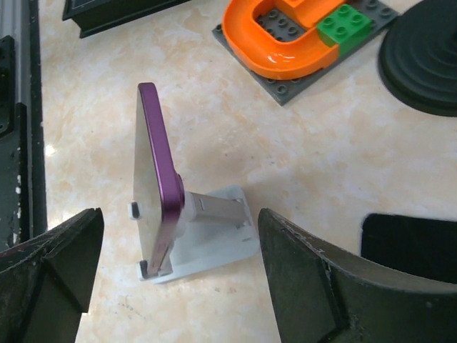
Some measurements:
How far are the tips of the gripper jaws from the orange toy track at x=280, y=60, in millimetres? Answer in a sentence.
Measured at the fingertips, my distance to the orange toy track at x=280, y=60 is 208 mm.

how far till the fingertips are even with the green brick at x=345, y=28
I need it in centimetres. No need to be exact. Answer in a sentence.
For the fingertips to be even with the green brick at x=345, y=28, the arm must advance 18 cm.

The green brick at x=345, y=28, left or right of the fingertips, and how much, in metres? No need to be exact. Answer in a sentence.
The left-right offset of the green brick at x=345, y=28 with respect to the end effector is 0.14 m to the right.

